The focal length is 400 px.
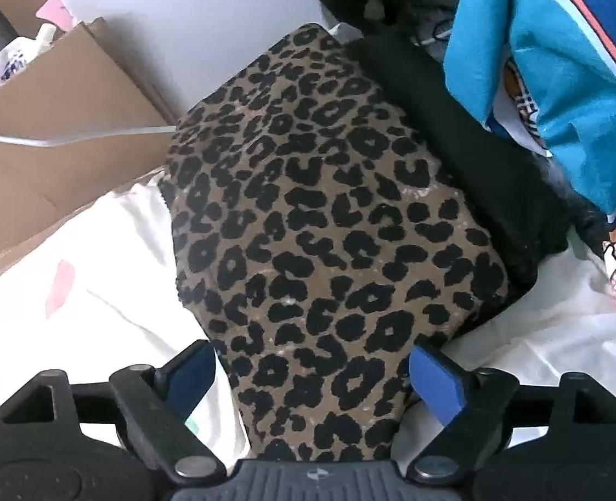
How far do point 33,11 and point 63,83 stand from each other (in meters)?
0.38

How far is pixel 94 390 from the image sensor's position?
0.263 feet

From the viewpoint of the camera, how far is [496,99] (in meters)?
0.28

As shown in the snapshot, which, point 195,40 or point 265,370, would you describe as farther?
point 195,40

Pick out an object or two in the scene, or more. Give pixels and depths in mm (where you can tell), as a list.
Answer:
- white cable (27, 141)
- folded leopard-print garment (324, 231): 247 mm

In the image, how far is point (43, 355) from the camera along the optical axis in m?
0.35

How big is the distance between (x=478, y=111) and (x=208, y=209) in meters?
0.22

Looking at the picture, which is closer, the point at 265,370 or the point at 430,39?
the point at 265,370

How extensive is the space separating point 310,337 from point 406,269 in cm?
6.6

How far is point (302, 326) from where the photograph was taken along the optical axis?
0.23 metres

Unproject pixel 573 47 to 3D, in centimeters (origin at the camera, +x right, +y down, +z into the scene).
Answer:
(14.9, -11.5, 17.3)

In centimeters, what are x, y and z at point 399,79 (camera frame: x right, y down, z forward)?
(8.1, -15.4, 33.7)

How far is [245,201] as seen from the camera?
268 millimetres

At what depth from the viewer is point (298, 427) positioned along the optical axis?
22.4 cm

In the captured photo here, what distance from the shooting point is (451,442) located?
2.43 inches

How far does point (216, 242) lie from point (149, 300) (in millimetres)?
112

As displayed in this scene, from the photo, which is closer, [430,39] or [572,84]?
[572,84]

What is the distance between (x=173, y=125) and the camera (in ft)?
1.42
